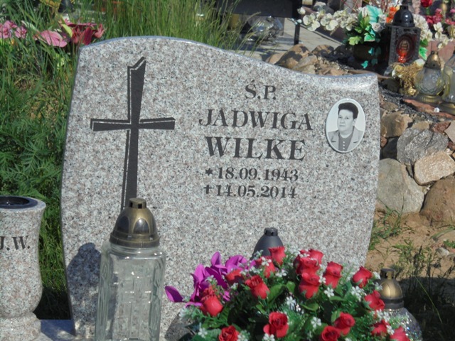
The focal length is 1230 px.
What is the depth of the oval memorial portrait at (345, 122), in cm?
269.0
